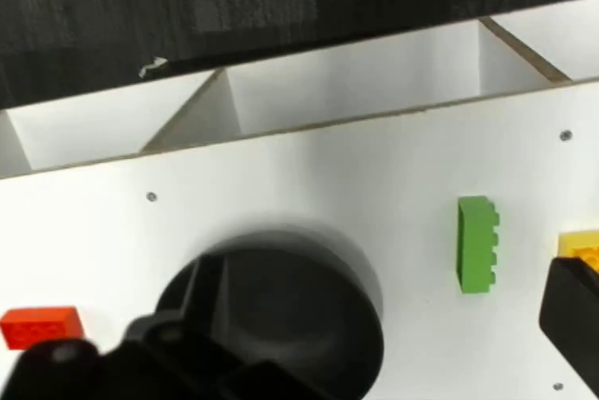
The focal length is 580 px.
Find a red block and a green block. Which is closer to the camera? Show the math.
Red block: at (41, 326), depth ≈ 50.8 cm
Green block: at (472, 247), depth ≈ 41.3 cm
Depths: 41.3 < 50.8
Closer to the camera: green block
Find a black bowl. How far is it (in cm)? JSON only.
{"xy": [313, 314], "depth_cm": 46.6}
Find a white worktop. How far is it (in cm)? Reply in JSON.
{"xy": [98, 251], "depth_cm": 48.9}
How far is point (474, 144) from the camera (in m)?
0.407
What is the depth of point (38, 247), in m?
0.495
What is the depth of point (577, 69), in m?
0.645
